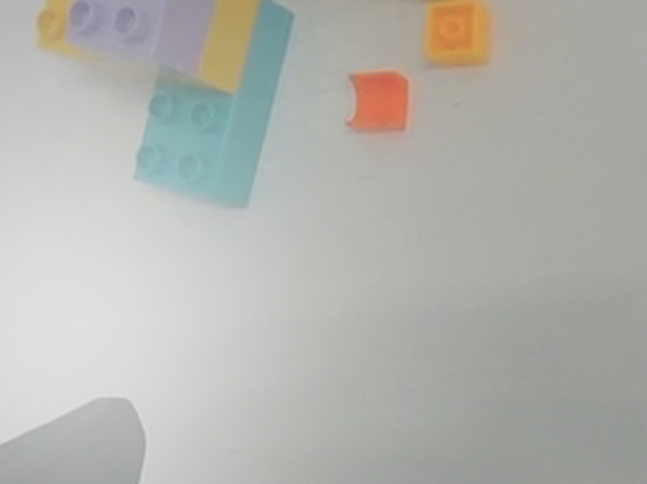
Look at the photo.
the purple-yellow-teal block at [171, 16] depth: 268 mm.
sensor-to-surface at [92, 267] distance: 343 mm.
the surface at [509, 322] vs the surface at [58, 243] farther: The surface at [58, 243].
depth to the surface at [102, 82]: 350 mm.
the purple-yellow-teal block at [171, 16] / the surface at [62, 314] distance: 126 mm.
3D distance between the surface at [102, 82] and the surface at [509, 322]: 171 mm.
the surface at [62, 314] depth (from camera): 347 mm.
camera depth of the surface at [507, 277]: 267 mm.
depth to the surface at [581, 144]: 261 mm.
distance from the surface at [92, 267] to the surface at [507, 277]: 150 mm.
